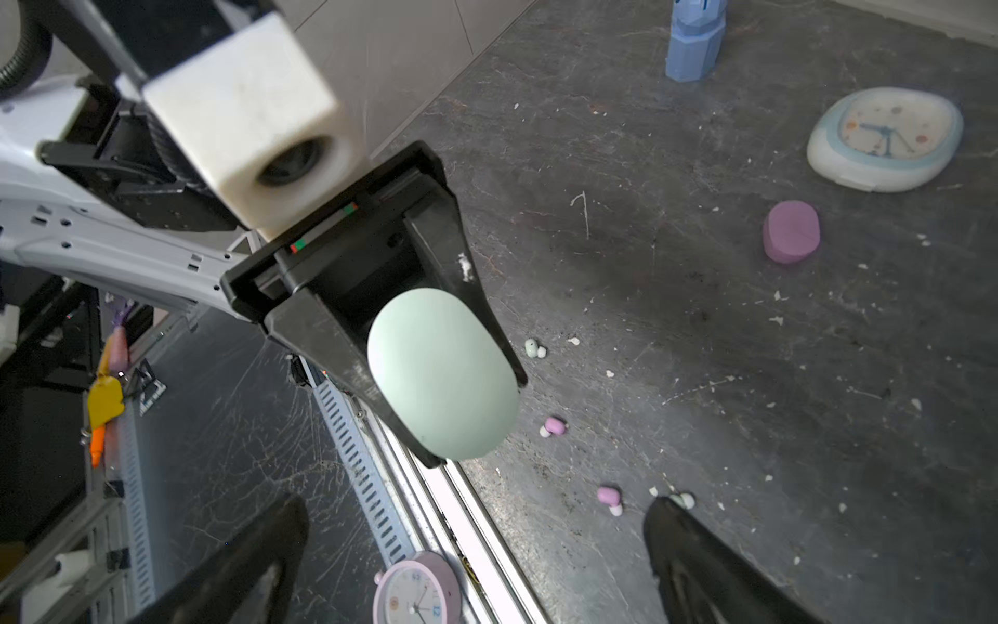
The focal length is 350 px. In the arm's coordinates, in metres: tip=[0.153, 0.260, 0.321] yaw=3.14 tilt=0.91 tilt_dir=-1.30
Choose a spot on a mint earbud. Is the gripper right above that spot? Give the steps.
Mint earbud: pixel (534, 349)
Where the gripper would land: (571, 480)
Gap right in the picture ≈ -0.027 m
Gap up in the picture ≈ 0.134 m
Picture right, in the arm's axes = (cos(yaw), sin(yaw)) = (cos(3.14), sin(3.14)) = (-1.000, 0.002)
Picture up, in the arm's axes = (-sin(yaw), cos(yaw)) = (-0.002, -1.000)
Move = gap right · picture right + gap up · picture up = -0.027 · (-1.000, 0.002) + 0.134 · (-0.002, -1.000) = (0.027, -0.134) m
Goal = tip + move = (0.153, 0.260) + (0.027, -0.134) = (0.180, 0.126) m
Length of the move = √(0.027² + (-0.134)²) = 0.137 m
Lined up (within 0.02 m)? 0.137 ≥ 0.02, so no
